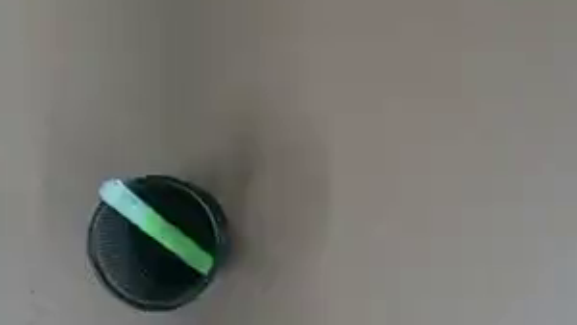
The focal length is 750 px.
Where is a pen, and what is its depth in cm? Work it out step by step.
Position in the image: (158, 224)
Endpoints: (105, 185), (209, 270)
Span in the image = √((209 − 105)² + (270 − 185)²) = 134 px
Real span ≈ 9.1 cm
Depth = focal length × real span / span in the image = 750 × 9.1 / 134 = 50.9 cm
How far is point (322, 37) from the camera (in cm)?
56.8
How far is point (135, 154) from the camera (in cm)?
58.2
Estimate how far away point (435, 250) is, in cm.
57.9
